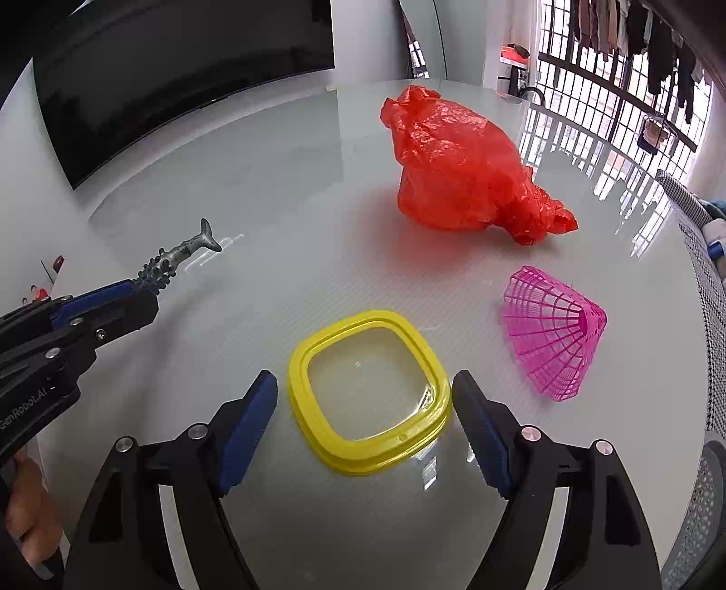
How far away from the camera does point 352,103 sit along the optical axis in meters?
0.426

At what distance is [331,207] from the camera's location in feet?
0.686

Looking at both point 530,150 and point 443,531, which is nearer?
point 443,531

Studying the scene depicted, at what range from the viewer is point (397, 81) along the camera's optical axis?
24.01 inches

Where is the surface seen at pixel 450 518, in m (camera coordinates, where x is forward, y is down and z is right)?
(0.089, 0.088, 0.036)

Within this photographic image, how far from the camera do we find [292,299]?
15.8 centimetres

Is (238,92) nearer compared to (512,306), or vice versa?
(512,306)

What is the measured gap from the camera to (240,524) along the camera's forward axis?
3.45 inches

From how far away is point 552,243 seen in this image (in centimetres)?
18.3

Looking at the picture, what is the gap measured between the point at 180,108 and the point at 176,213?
1.062 meters

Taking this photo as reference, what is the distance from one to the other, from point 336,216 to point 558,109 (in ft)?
12.646

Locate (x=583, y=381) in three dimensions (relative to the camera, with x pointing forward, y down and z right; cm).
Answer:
(11.9, 4.1, 12.5)

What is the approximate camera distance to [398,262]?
172 mm

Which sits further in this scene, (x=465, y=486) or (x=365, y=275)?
(x=365, y=275)

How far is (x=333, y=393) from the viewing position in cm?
12.6

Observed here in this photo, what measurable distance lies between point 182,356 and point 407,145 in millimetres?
165

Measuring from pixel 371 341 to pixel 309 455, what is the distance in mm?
64

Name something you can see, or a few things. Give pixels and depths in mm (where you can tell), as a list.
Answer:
- pink mesh cone [556, 334]
- yellow-rimmed lid [370, 390]: 126 mm
- red plastic bag [463, 168]: 108 mm
